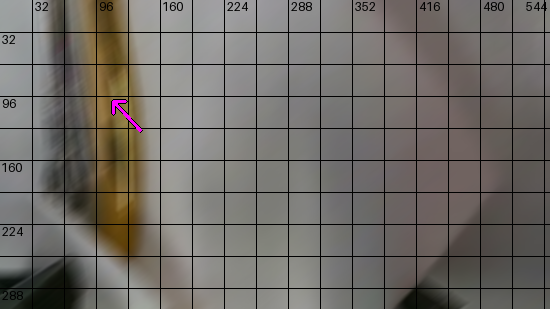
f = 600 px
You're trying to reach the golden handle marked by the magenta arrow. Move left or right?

left

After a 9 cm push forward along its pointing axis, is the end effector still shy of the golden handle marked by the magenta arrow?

No.

